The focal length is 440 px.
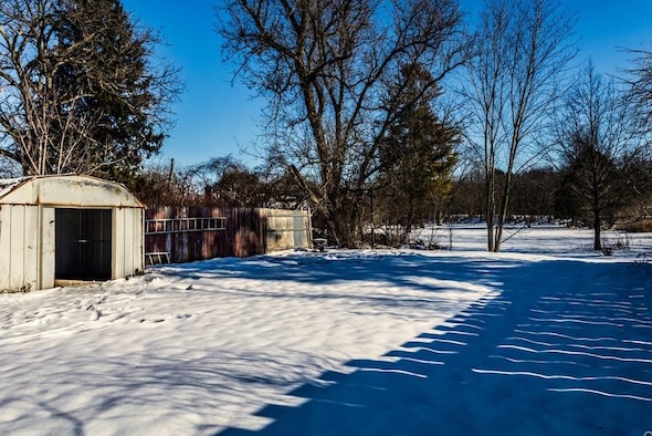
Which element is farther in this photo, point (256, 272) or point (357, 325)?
point (256, 272)

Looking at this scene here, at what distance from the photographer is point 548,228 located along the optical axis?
39.7 meters

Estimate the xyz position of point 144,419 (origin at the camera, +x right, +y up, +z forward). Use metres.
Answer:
(-1.29, -1.43, 3.16)

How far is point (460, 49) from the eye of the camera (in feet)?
63.1

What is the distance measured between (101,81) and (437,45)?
13.6m

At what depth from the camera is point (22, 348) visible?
5094 millimetres

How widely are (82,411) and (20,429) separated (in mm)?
378

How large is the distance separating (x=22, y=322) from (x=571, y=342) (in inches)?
282

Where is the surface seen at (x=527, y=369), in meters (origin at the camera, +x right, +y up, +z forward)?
(1.95, -1.46, 4.22)

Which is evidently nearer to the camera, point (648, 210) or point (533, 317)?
point (533, 317)

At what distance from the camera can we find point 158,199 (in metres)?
22.8

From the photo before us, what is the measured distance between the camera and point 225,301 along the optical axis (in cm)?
775

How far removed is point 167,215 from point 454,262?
9.03 m

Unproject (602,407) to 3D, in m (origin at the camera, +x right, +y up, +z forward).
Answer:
(2.12, -1.45, 3.32)

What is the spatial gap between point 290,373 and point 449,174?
3156 cm

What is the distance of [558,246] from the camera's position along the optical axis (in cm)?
2278

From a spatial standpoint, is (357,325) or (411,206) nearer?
(357,325)

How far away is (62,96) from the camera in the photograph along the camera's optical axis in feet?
56.6

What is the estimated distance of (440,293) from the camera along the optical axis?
27.1ft

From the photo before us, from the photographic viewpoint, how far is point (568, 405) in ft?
11.2

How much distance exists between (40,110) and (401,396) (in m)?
18.4

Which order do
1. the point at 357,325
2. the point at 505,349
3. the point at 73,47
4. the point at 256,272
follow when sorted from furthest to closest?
1. the point at 73,47
2. the point at 256,272
3. the point at 357,325
4. the point at 505,349

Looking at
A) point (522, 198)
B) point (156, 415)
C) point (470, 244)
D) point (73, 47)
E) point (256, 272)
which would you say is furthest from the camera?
point (522, 198)
